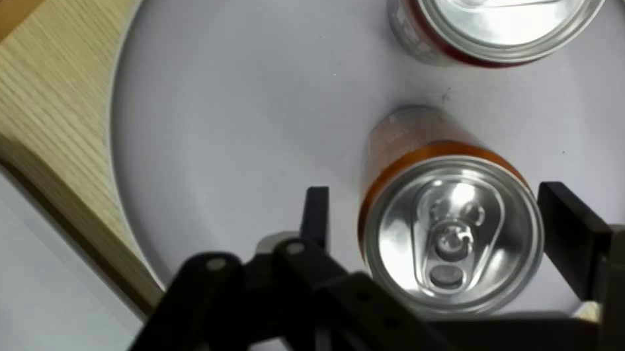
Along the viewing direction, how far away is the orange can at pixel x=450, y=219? 14.6 cm
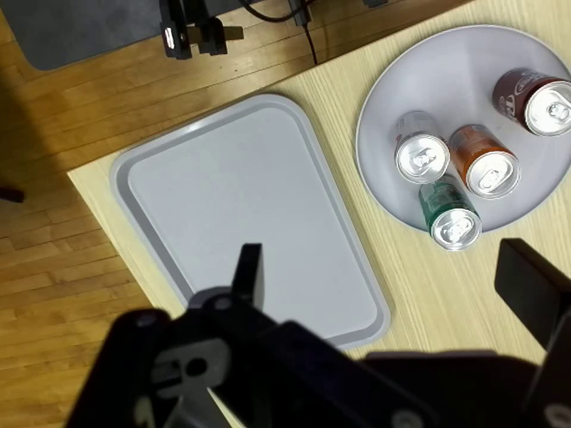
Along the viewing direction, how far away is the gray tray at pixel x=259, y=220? 63.0 cm
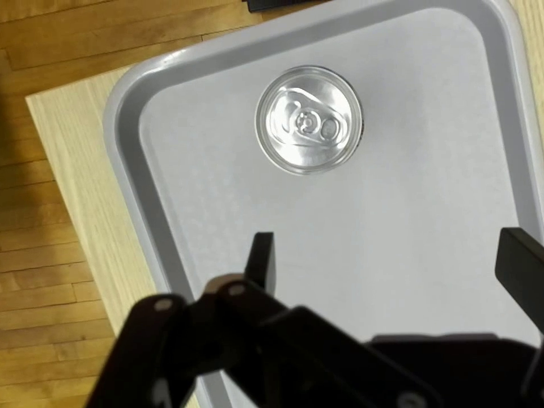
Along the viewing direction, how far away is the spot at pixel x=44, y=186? 117.9 cm
